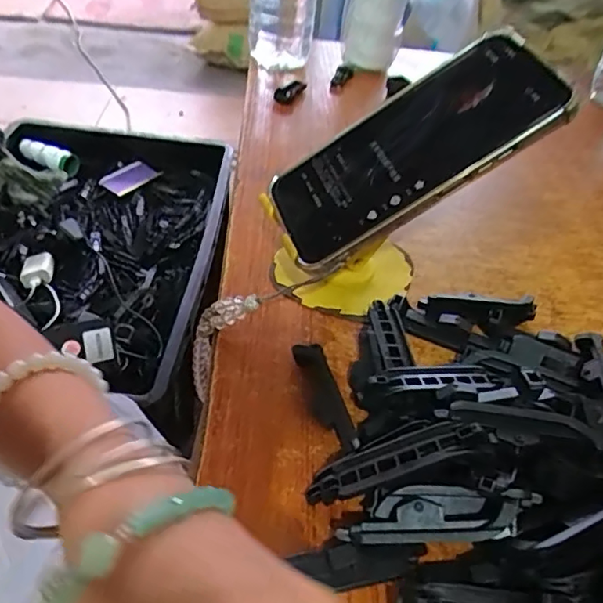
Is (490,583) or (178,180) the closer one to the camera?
(490,583)

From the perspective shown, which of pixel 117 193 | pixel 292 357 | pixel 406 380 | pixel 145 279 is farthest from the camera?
pixel 117 193

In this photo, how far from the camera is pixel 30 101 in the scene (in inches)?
66.11

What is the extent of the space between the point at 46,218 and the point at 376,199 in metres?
0.768

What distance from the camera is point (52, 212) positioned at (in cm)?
92.6

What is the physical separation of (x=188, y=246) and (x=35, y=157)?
14.60 inches

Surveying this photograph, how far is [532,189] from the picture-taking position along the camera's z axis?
19.00 inches

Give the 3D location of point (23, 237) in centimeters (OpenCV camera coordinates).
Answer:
(-42.7, -9.8, 85.2)

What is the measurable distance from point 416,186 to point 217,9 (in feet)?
6.223

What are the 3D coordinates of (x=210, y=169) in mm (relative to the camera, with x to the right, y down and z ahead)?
(-171, -248, 1040)

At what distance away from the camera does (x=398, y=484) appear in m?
0.243

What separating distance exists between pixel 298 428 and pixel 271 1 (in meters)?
0.472

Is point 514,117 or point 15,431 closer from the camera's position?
point 15,431

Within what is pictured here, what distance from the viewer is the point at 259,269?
14.65 inches

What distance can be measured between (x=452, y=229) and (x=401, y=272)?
6.9 cm

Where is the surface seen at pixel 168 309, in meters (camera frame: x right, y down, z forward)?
(-0.191, 0.012, 0.797)

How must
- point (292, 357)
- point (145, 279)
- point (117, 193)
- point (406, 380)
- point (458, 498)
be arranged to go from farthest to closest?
1. point (117, 193)
2. point (145, 279)
3. point (292, 357)
4. point (406, 380)
5. point (458, 498)

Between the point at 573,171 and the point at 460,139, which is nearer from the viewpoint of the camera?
the point at 460,139

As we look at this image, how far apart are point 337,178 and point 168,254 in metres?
0.594

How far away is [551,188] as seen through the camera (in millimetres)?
495

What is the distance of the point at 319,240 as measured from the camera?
12.44 inches

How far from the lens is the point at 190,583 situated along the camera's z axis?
141 millimetres

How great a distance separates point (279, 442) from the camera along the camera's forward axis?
0.924 feet
